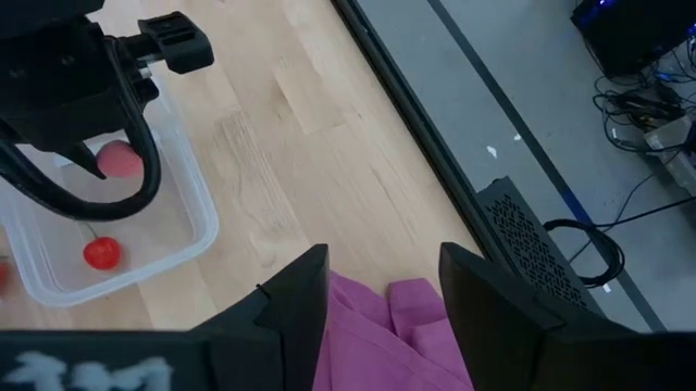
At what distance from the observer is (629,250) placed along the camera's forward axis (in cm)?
150.2

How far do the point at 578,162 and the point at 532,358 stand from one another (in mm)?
1865

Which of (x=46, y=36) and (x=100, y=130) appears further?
(x=100, y=130)

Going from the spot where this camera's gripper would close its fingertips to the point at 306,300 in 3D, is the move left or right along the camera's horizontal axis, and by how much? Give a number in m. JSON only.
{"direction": "left", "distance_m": 0.020}

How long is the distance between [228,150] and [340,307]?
7.27 inches

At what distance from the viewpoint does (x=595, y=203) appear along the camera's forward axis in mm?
1544

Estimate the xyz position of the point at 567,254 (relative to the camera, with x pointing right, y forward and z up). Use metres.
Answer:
(0.867, 1.393, -0.225)

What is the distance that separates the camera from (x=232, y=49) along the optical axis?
0.375m

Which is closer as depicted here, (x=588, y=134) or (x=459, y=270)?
(x=459, y=270)

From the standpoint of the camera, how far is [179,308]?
28.0 centimetres

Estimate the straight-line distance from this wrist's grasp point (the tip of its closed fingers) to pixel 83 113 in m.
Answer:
0.168

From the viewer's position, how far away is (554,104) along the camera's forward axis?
171.0 centimetres

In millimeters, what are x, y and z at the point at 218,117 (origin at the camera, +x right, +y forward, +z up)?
(-129, 344, 79)

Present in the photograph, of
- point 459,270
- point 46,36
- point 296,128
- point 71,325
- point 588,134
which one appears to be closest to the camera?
point 459,270

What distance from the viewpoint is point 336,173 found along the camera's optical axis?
355 millimetres

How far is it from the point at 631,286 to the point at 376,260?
161.5 cm

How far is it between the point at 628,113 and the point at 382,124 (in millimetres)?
2020

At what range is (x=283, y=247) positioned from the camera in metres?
0.317

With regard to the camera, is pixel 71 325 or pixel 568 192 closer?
pixel 71 325

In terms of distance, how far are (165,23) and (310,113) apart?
159 mm

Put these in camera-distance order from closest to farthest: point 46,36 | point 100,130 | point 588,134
point 46,36
point 100,130
point 588,134

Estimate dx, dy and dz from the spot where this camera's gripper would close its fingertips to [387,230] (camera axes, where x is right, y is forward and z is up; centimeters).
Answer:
(2.7, 23.8, -1.3)

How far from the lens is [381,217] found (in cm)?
35.1

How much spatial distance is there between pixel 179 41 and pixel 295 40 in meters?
0.187

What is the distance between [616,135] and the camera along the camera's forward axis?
5.654 ft

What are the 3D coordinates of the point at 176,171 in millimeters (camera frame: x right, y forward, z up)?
(-156, 316, 25)

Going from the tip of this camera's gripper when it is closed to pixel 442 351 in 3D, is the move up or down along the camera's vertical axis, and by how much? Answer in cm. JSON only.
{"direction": "down", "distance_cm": 10.6}
